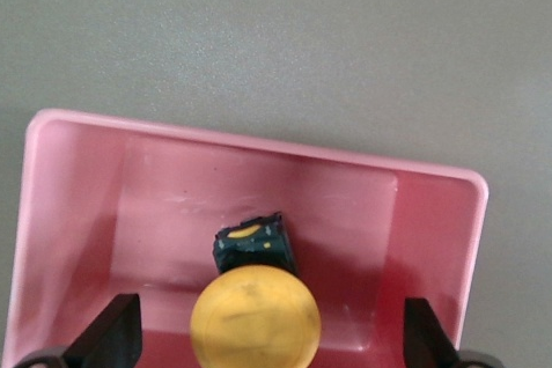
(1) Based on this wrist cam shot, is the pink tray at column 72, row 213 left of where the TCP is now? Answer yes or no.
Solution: yes
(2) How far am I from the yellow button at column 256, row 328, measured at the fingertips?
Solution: Something like 3.3cm.
